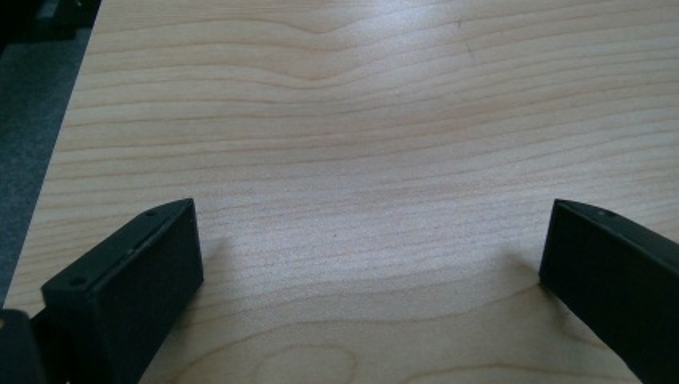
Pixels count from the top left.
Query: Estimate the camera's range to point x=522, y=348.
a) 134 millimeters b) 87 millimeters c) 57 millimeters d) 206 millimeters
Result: b
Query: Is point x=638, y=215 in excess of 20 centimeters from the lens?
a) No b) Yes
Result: a
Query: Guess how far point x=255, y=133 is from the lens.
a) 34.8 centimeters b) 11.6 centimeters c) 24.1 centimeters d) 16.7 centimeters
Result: b
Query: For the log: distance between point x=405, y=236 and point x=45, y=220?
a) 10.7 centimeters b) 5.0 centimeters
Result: a
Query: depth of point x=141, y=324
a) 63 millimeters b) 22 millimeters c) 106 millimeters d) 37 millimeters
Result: a
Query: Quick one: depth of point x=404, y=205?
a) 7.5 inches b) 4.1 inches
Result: b
